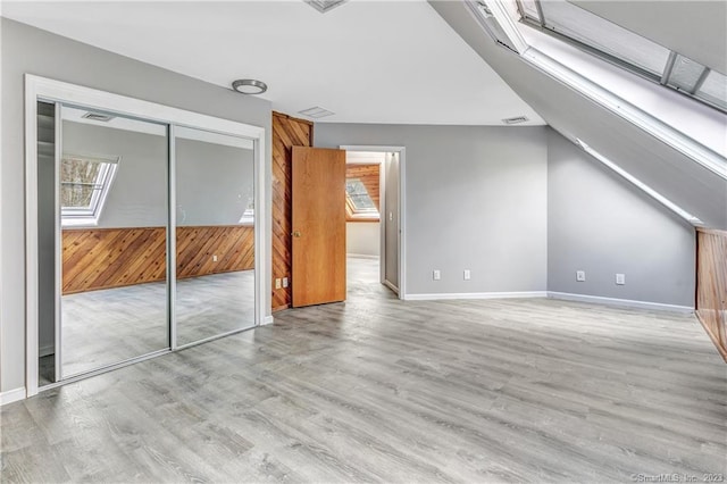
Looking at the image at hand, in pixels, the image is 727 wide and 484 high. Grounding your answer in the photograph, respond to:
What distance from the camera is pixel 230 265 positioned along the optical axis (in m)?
3.55

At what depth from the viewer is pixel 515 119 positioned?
4488mm

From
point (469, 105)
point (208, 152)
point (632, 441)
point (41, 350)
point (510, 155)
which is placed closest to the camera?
point (632, 441)

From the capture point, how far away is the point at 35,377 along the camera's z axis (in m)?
2.25

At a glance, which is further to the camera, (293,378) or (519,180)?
(519,180)

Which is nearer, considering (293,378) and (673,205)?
(293,378)

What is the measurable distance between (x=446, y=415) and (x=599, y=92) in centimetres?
187

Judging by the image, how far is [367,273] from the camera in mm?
7520

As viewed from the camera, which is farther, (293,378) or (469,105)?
(469,105)

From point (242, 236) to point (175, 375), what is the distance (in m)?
1.47

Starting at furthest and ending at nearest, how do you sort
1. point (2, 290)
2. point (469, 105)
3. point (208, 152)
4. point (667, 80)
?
1. point (469, 105)
2. point (208, 152)
3. point (2, 290)
4. point (667, 80)

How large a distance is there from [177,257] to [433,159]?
3.30m

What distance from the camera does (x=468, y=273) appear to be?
488 cm

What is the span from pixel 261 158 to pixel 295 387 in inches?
90.7

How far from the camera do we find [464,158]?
4.85 metres

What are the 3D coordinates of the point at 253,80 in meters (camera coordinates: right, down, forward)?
(-0.95, -1.40, 3.13)

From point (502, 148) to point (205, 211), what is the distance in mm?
3794

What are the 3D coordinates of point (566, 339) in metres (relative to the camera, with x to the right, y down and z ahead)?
(1.80, 0.86, 3.22)

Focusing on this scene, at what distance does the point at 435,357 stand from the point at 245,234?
7.04 feet

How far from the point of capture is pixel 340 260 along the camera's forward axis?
4.64 m

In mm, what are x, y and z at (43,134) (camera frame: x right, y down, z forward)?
(-2120, -712, 2404)

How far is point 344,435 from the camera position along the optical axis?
5.87 feet

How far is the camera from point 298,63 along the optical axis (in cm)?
280
